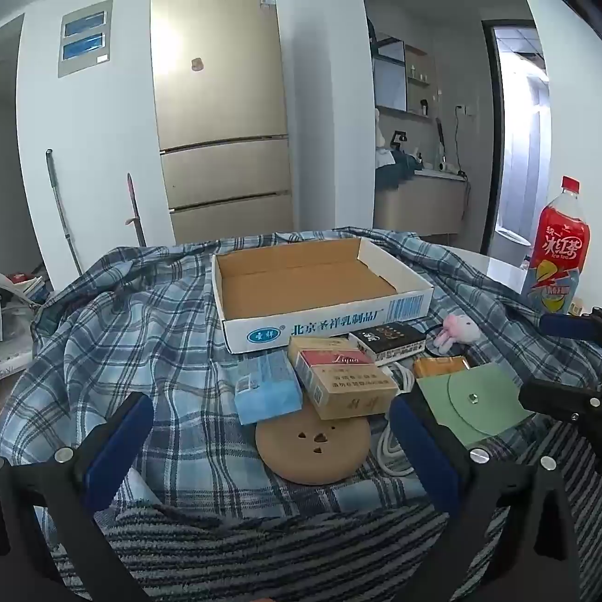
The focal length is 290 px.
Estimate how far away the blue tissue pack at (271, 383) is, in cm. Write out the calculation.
Actual size ~ 4.1 cm
Edges: (235, 394), (296, 377)
Size in the image = sqrt((296 - 235)**2 + (394 - 377)**2) = 63 px
Distance = focal length * actual size / size in the image = 290 * 4.1 / 63 = 18.9 cm
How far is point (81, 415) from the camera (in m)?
0.176
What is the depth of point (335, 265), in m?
0.436
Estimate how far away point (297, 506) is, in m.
0.145
